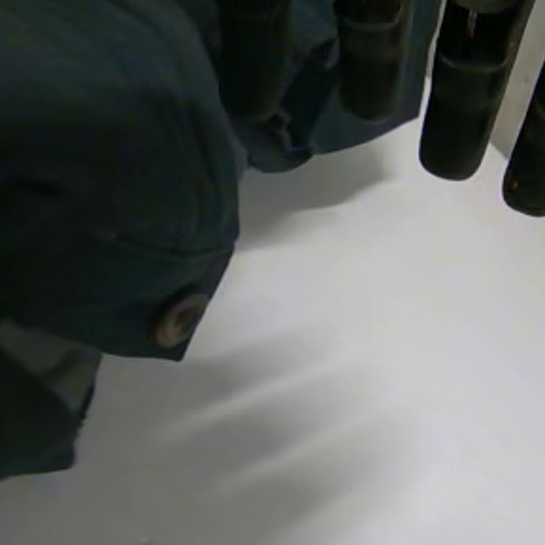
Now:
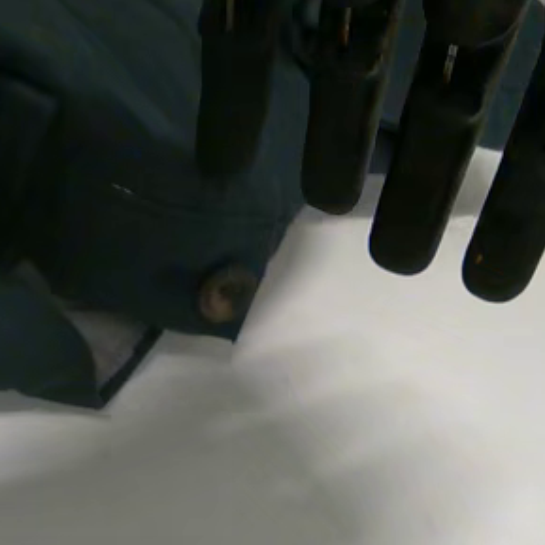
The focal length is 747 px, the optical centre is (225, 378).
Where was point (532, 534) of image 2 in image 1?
[402, 520]
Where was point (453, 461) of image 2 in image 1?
[331, 449]
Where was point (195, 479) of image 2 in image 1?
[70, 475]
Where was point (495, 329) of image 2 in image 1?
[381, 313]
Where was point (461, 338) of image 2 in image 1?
[347, 323]
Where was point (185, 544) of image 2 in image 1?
[58, 542]
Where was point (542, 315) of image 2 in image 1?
[427, 299]
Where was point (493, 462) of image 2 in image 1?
[369, 450]
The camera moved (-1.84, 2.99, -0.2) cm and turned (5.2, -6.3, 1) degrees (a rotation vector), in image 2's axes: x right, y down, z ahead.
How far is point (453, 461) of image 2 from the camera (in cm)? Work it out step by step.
Match in image 1: (331, 449)
Lens distortion: small
Corrected for the turn = (331, 449) rotated by (-5.2, 6.3, -1) degrees = (420, 518)
Disparity in y = 518 - 461 = 57 px
Pixels from centre = 518 - 378 = 140 px
Depth = (focal length * move down - pixels from centre * move ahead) / disparity = (747 * 2.99 - 140 * (-0.2)) / 57 = (2233.53 - (-28)) / 57 = 2261.53 / 57 = 39.7 cm
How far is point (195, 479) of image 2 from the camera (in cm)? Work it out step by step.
Match in image 1: (70, 475)
Lens distortion: small
Corrected for the turn = (70, 475) rotated by (-5.2, 6.3, -1) degrees = (155, 545)
Disparity in y = 545 - 479 = 66 px
Pixels from centre = 545 - 378 = 167 px
Depth = (focal length * move down - pixels from centre * move ahead) / disparity = (747 * 2.99 - 167 * (-0.2)) / 66 = (2233.53 - (-33.4)) / 66 = 2266.93 / 66 = 34.3 cm
